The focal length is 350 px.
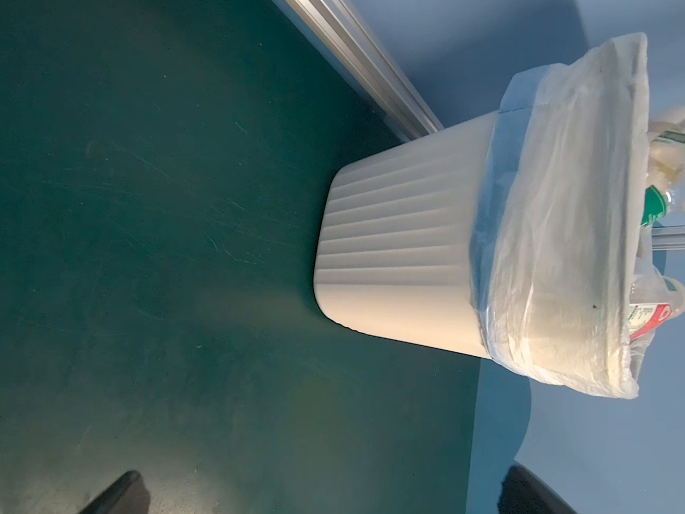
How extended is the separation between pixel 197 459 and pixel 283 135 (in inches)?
12.56

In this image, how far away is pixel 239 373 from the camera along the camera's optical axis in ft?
1.146

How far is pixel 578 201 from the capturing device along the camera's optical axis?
0.810ft

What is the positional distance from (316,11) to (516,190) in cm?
23.7

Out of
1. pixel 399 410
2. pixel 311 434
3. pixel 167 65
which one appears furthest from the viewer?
pixel 399 410

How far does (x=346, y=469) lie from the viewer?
1.566ft

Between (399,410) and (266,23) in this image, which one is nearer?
(266,23)

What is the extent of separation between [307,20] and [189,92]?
12.8cm

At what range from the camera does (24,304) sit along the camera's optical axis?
0.223 metres

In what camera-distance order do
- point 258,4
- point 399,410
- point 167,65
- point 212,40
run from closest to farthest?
1. point 167,65
2. point 212,40
3. point 258,4
4. point 399,410

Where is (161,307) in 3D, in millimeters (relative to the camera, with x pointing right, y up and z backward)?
(-155, -41, -292)

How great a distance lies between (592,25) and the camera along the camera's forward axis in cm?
35.4

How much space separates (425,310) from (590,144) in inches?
6.44

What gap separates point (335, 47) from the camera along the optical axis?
0.365 metres

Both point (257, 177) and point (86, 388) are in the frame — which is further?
point (257, 177)

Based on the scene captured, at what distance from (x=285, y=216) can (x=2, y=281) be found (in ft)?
0.803

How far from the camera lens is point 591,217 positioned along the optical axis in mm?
239

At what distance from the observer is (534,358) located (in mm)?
270

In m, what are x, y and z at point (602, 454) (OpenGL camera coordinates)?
(0.519, -0.369, -0.721)

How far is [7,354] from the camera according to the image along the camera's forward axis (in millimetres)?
215

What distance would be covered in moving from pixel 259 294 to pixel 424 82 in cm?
31.4

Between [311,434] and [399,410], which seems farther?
[399,410]

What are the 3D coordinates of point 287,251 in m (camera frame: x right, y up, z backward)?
(-0.064, 0.004, -0.401)
